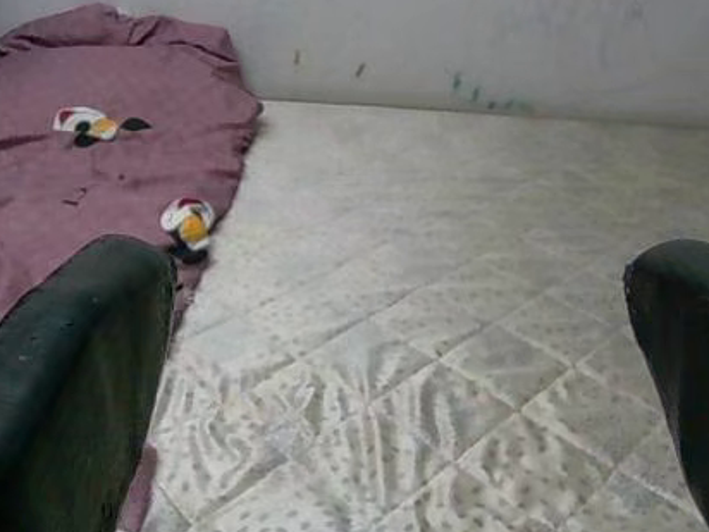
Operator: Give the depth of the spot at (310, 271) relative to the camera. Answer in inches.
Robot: 32.4 inches
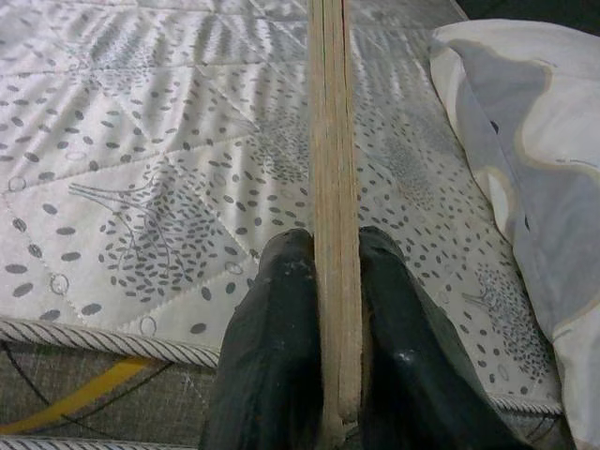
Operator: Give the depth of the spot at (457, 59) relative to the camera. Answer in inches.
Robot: 22.3 inches
